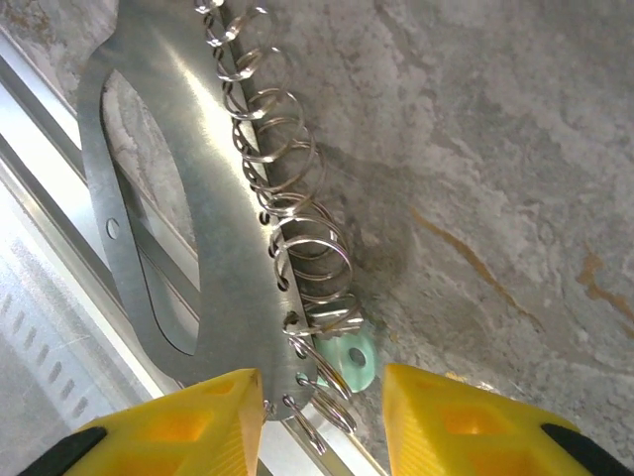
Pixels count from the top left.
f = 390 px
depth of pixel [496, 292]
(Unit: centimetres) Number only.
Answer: 9.6
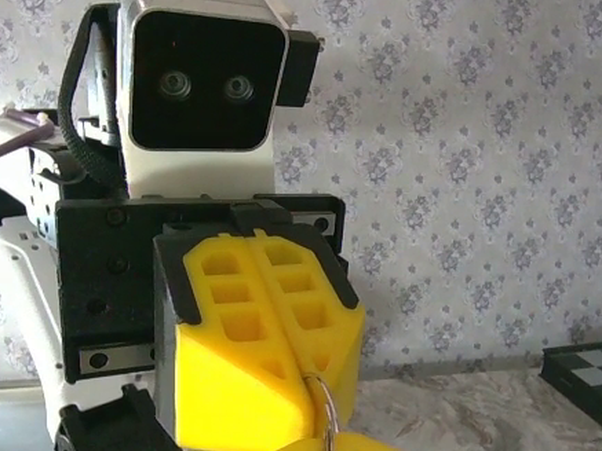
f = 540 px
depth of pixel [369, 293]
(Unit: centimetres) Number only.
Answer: 76.6
